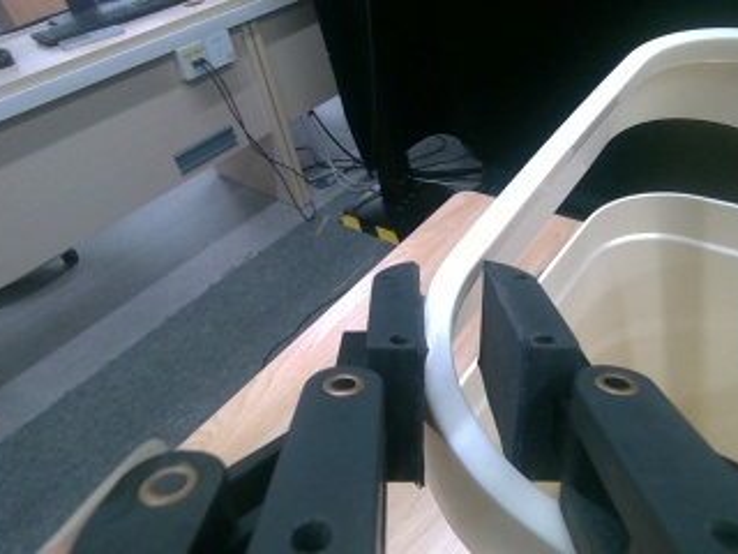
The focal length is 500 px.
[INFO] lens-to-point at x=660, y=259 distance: 0.23 m
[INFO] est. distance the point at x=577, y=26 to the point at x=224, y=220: 1.34 m
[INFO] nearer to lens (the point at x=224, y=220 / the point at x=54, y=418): the point at x=54, y=418
